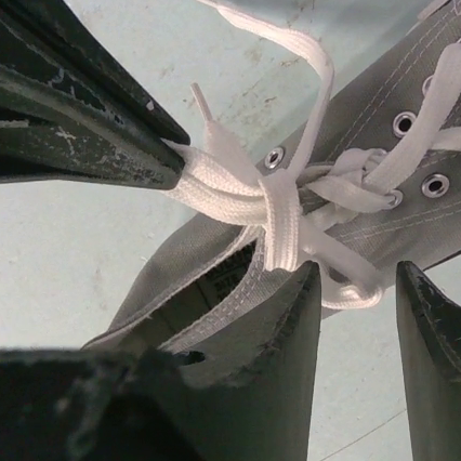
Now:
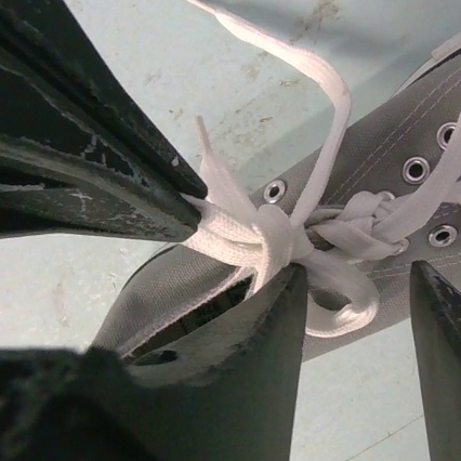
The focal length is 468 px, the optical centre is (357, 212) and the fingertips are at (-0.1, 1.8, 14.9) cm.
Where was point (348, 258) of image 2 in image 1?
[344, 212]
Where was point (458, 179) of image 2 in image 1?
[443, 126]
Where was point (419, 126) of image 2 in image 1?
[404, 81]
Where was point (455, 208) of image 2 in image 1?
[442, 155]
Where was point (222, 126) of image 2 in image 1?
[231, 109]
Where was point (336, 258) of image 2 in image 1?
[331, 214]
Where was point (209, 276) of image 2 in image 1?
[218, 242]
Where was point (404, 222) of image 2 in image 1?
[393, 172]
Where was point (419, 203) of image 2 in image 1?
[406, 153]
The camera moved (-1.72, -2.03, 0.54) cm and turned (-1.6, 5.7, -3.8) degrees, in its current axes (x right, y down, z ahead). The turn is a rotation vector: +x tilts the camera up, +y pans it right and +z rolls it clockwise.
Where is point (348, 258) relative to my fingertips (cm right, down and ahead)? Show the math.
Same point in image 1: (344, 212)
Lens distortion: small
Without the rotation = (344, 212) rotated by (1.6, -5.7, 3.8) degrees = (298, 196)
Shift in y = 196 - 258 = -62 px
Pixels from centre = 196 - 212 = -16 px
Depth = (focal length · move down - pixels from centre · move ahead) / shift = (468 · (-2.03) - (-16) · 0.54) / (-62) = (-950.04 - (-8.64)) / (-62) = -941.4 / (-62) = 15.2 cm
Right of the camera = (x - centre x) · depth / focal length = (348 - 357) · 15.2 / 468 = -0.3 cm
Down from the camera = (y - centre y) · depth / focal length = (258 - 212) · 15.2 / 468 = 1.5 cm
Offset = (right, down, depth) - fingertips = (-0.3, 1.5, 15.2) - (-0.1, 1.8, 14.9) = (-0.2, -0.3, 0.3) cm
Between the fingers? yes
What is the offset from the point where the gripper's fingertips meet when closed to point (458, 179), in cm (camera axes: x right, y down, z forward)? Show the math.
Same point in image 1: (443, 126)
Lens distortion: small
Without the rotation = (443, 126) rotated by (1.6, -5.7, 3.8) degrees = (402, 118)
Shift in y = 118 - 179 = -61 px
Pixels from centre = 118 - 212 = -94 px
Depth = (focal length · move down - pixels from centre · move ahead) / shift = (468 · (-2.03) - (-94) · 0.54) / (-61) = (-950.04 - (-50.76)) / (-61) = -899.28 / (-61) = 14.7 cm
Right of the camera = (x - centre x) · depth / focal length = (458 - 357) · 14.7 / 468 = 3.2 cm
Down from the camera = (y - centre y) · depth / focal length = (179 - 212) · 14.7 / 468 = -1.0 cm
Offset = (right, down, depth) - fingertips = (3.2, -1.0, 14.7) - (-0.1, 1.8, 14.9) = (3.3, -2.8, -0.2) cm
Between the fingers? no
